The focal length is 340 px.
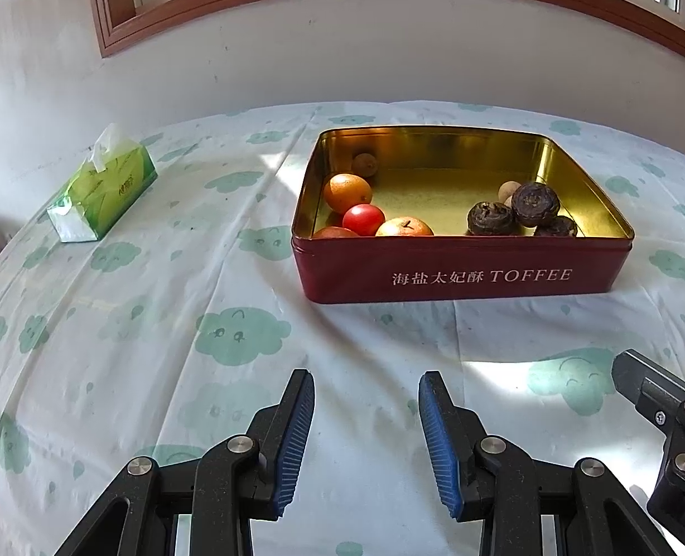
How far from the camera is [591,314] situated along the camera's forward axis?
0.633 feet

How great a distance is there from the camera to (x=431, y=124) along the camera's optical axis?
44.1cm

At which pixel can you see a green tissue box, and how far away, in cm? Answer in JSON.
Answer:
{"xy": [102, 194], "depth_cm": 31.4}

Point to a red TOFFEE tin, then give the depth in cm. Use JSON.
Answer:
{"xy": [463, 275], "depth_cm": 20.0}

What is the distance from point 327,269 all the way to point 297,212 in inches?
1.69

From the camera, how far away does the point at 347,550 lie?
118mm

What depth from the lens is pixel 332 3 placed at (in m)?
0.51

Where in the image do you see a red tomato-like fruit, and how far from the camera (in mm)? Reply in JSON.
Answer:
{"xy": [362, 218], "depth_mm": 244}

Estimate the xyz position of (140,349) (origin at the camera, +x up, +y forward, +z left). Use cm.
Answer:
(-4.9, 21.0, 14.4)

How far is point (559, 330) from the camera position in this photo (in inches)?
7.41

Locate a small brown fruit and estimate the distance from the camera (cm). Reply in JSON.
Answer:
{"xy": [363, 165], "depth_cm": 33.6}

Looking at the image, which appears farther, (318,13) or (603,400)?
(318,13)

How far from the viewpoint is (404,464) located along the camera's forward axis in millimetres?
146

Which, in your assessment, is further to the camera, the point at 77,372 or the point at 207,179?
the point at 207,179

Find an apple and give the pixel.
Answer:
(404,227)

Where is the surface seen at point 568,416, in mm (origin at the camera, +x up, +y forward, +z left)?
(-76, 148, -124)

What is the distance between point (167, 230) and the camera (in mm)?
313

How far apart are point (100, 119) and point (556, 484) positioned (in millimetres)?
1131

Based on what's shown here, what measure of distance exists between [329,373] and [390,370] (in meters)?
0.03

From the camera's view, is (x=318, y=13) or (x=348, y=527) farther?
(x=318, y=13)

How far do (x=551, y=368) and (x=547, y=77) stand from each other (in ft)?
2.11

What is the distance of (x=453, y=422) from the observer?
0.09 m
